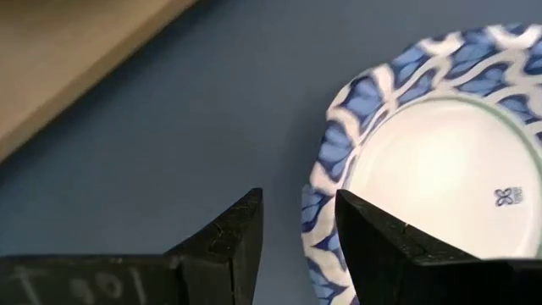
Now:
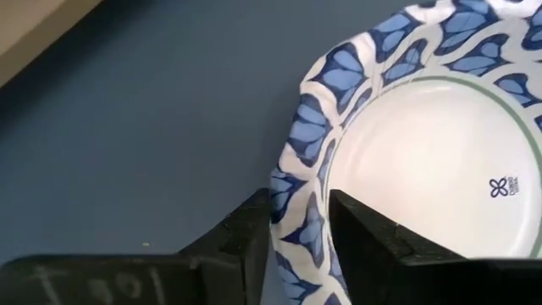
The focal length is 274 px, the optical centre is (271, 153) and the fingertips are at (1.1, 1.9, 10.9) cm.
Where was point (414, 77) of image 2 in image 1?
[426, 97]
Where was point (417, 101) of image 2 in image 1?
[429, 118]
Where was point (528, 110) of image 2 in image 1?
[530, 126]
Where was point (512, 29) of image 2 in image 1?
[514, 57]
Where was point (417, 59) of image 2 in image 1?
[429, 83]
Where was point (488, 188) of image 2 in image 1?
[494, 197]
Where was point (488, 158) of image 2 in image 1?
[493, 170]
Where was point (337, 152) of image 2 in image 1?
[356, 166]
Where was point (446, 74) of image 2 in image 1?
[455, 94]
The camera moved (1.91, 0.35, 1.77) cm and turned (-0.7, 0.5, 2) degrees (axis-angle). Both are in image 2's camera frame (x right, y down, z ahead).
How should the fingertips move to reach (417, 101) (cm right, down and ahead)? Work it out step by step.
Match in image 1: (429, 118)
Lens distortion: small
Corrected for the turn = (429, 118) rotated by (0.7, -0.5, -2) degrees = (425, 109)
Disparity in x = 425 - 417 = 8 px, too small to triangulate
Depth ≈ 13.8 cm
Right of the camera = (x - centre x) · depth / focal length = (417 - 271) · 13.8 / 274 = 7.4 cm
Down from the camera = (y - centre y) · depth / focal length = (101 - 153) · 13.8 / 274 = -2.6 cm
From the fingertips = (right, down, depth) - fingertips = (7.4, -2.6, 13.8) - (1.1, 1.9, 10.9) = (6.3, -4.5, 2.9) cm
Between the fingers? no
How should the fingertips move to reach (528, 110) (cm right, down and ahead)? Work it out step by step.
Match in image 1: (530, 126)
Lens distortion: small
Corrected for the turn = (530, 126) rotated by (0.7, -0.5, -2) degrees = (525, 114)
Disparity in y = 114 - 110 = 4 px, too small to triangulate
Depth ≈ 13.9 cm
Right of the camera ≈ 13.2 cm
Down from the camera ≈ -2.2 cm
From the fingertips = (right, down, depth) - fingertips = (13.2, -2.2, 13.9) - (1.1, 1.9, 10.9) = (12.1, -4.1, 3.0) cm
Between the fingers? no
